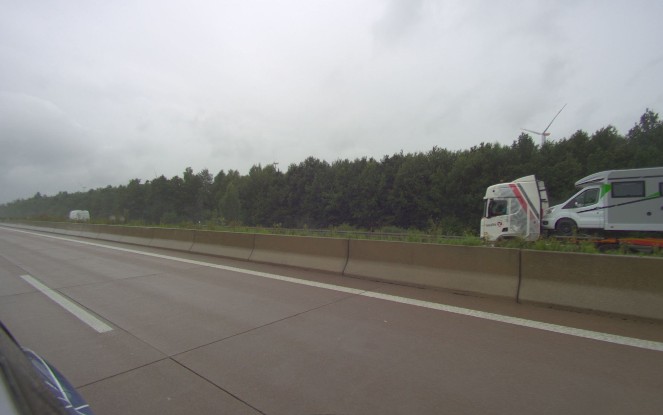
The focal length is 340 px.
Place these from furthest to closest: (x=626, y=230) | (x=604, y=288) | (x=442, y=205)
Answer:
1. (x=442, y=205)
2. (x=626, y=230)
3. (x=604, y=288)

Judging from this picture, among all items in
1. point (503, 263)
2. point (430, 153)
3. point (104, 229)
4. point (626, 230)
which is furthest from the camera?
point (430, 153)

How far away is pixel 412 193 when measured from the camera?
5834 cm

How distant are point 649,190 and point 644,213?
2.81 ft

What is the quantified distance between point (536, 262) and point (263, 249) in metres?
6.65

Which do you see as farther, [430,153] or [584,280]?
[430,153]

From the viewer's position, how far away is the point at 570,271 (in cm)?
513

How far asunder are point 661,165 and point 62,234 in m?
33.1

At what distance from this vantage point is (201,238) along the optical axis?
12.0 metres

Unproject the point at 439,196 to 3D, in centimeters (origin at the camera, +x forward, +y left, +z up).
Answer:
(5378, -1764, 149)

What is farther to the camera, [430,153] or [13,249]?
[430,153]

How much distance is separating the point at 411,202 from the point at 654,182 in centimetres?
4683

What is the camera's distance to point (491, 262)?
19.1ft

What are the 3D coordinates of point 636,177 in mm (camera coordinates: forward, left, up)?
(13365, -12040, 1088)

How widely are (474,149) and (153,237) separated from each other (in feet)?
195

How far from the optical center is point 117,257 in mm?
11840

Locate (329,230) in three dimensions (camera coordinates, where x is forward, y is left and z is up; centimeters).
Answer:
(872, -9, -59)

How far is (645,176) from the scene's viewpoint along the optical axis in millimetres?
13214

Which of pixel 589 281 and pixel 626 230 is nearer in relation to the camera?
pixel 589 281

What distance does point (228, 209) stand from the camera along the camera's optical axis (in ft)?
218

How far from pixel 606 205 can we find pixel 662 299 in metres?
11.9

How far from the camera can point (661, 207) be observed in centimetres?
1284

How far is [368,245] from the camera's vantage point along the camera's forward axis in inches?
295
